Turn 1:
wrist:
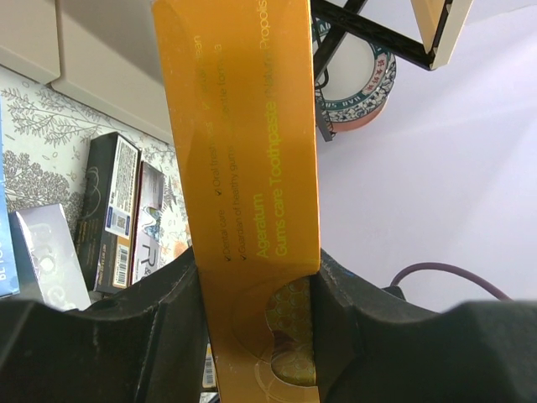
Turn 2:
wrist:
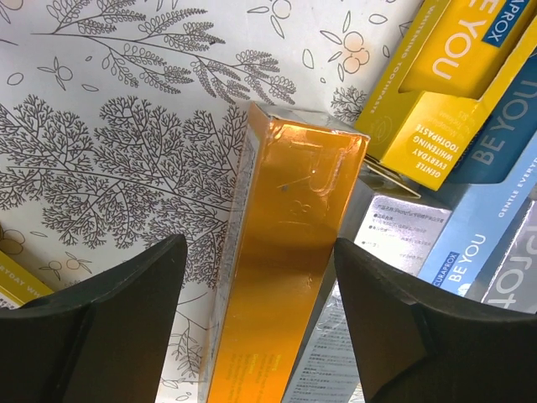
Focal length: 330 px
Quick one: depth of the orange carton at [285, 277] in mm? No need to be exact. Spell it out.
One hundred forty-one millimetres
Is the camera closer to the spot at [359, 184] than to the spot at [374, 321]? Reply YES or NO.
NO
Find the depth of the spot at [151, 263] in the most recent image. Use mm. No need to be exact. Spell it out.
One hundred seven millimetres
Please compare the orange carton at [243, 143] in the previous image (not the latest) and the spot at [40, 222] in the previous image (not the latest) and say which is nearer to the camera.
The orange carton at [243, 143] in the previous image (not the latest)
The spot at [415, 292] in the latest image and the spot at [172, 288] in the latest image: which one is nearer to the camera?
The spot at [415, 292] in the latest image
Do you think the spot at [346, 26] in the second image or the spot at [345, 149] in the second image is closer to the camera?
The spot at [345, 149] in the second image
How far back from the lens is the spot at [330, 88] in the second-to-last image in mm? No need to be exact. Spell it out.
Six hundred fifty-eight millimetres
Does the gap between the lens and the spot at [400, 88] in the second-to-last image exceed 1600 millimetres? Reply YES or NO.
NO
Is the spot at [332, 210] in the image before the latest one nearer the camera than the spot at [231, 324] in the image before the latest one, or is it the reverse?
The spot at [231, 324] in the image before the latest one
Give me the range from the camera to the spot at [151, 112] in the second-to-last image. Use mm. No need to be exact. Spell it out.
Four hundred eighty-four millimetres
